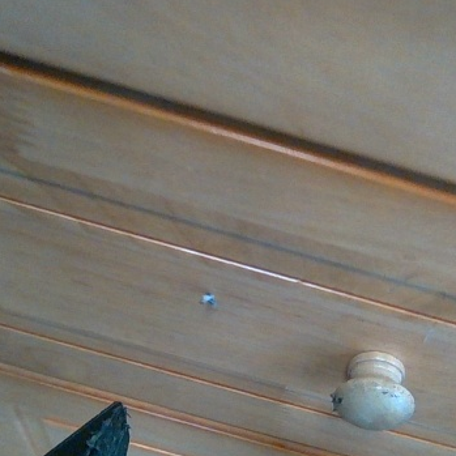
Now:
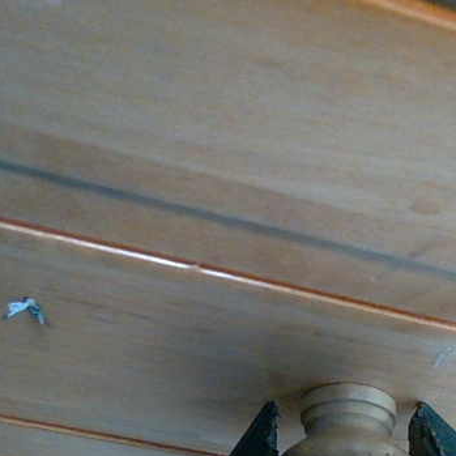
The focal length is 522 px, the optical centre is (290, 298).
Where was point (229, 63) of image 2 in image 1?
[316, 190]
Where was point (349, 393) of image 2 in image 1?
[377, 357]
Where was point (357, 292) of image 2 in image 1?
[375, 297]
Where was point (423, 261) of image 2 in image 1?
[409, 282]
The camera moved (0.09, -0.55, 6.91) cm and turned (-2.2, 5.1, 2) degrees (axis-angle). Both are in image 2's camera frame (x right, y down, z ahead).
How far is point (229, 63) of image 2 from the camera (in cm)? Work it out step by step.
Same point in image 1: (316, 190)
Lens distortion: small
With the camera's turn undone = (316, 190) rotated by (2.2, -5.1, -2) degrees = (265, 169)
Parallax in y = 169 - 63 = 106 px
Pixels from centre = 169 - 298 = -129 px
Depth = (focal length * move down - pixels from centre * move ahead) / parallax = (522 * (-0.55) - (-129) * 6.91) / 106 = (-287.1 - (-891.39)) / 106 = 604.29 / 106 = 5.7 cm
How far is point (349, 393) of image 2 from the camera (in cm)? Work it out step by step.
Same point in image 1: (377, 357)
Lens distortion: small
With the camera's turn undone = (377, 357) rotated by (2.2, -5.1, -2) degrees = (331, 334)
Parallax in y = 334 - 393 = -59 px
Pixels from centre = 334 - 298 = 36 px
Depth = (focal length * move down - pixels from centre * move ahead) / parallax = (522 * (-0.55) - 36 * 6.91) / (-59) = (-287.1 - 248.76) / (-59) = -535.86 / (-59) = 9.1 cm
